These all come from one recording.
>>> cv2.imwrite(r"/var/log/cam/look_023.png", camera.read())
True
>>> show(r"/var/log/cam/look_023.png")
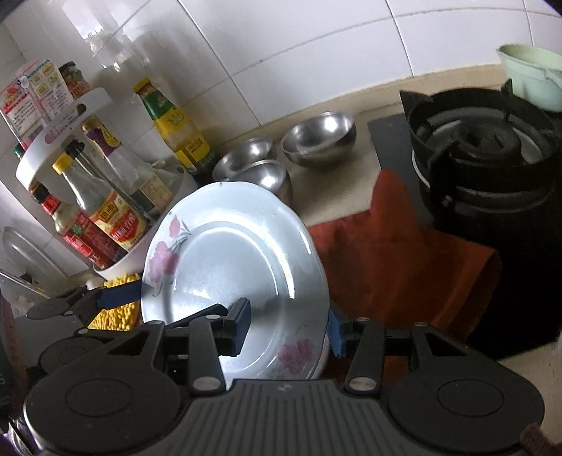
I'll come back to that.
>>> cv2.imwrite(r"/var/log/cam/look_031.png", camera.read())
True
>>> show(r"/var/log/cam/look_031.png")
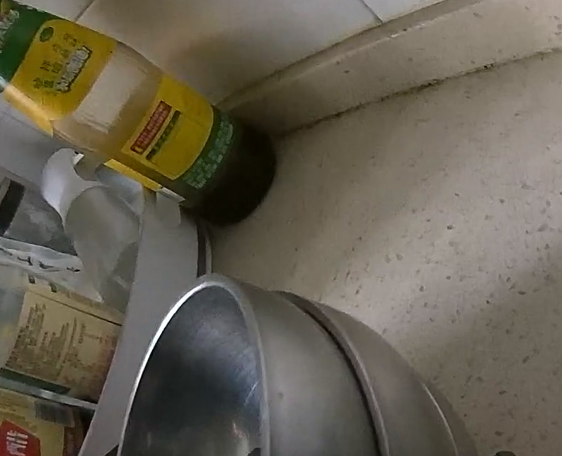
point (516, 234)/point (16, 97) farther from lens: point (16, 97)
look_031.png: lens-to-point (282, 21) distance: 12 inches
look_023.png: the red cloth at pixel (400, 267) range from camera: 8 inches
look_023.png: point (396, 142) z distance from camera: 14 inches
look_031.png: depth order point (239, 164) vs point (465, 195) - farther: point (239, 164)
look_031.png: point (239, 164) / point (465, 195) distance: 6 inches
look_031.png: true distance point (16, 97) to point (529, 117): 11 inches
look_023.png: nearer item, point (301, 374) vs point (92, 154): point (301, 374)
